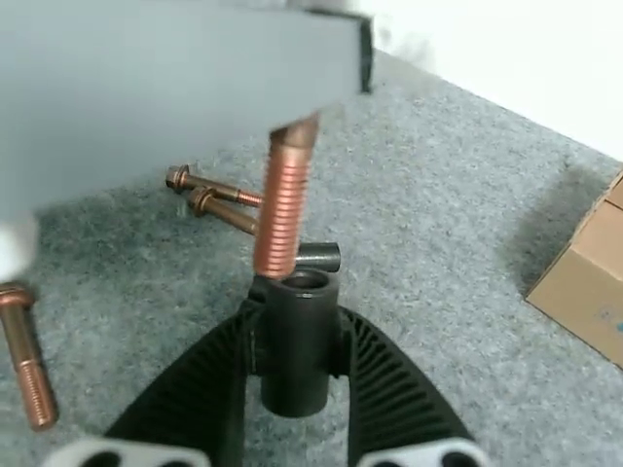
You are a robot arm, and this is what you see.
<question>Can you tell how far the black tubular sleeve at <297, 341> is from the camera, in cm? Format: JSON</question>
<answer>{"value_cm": 10.9}</answer>
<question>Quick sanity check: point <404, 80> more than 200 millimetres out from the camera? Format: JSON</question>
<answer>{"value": true}</answer>
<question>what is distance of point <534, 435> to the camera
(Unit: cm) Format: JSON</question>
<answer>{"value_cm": 21.0}</answer>
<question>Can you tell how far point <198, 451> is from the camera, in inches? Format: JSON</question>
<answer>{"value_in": 3.0}</answer>
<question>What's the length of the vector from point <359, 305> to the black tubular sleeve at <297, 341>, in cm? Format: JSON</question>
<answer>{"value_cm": 14.1}</answer>
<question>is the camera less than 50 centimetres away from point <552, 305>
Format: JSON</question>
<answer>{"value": true}</answer>
